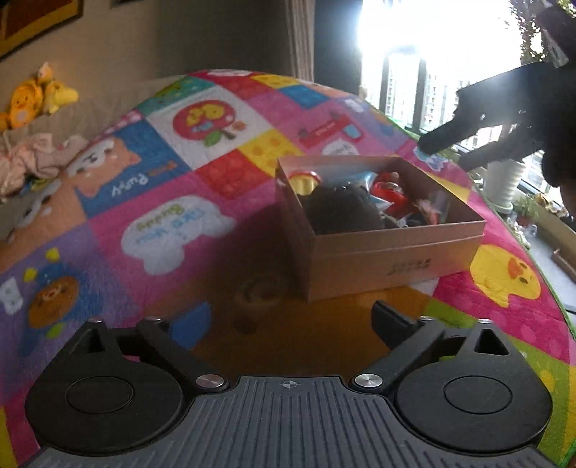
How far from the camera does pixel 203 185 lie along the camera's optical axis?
41.2cm

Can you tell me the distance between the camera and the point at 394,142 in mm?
586

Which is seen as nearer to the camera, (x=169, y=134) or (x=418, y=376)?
(x=418, y=376)

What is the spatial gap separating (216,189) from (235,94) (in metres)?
0.276

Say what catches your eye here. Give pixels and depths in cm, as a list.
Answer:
- red toy (389, 193): 32.2 cm
- patchwork play mat (162, 223): 34.0 cm
- cardboard box (392, 259): 22.4 cm
- gold-wrapped cupcake toy (304, 182): 34.1 cm
- dark plush toy (338, 212): 21.7 cm

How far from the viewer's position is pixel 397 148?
0.578 m

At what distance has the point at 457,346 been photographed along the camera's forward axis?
0.080 m

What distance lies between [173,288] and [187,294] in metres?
0.018

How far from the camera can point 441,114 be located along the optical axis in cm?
227.0

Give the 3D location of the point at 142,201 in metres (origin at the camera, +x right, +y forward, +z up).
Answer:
(-0.219, 0.357, 0.053)

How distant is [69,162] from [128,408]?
20.66 inches

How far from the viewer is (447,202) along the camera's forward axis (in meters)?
0.293

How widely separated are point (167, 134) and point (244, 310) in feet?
1.303

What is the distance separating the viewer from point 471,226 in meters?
0.227

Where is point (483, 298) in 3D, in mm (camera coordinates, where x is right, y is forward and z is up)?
(209, 229, -66)

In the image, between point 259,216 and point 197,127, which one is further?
point 197,127

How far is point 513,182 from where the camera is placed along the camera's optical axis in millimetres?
1328

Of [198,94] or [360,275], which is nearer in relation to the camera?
[360,275]
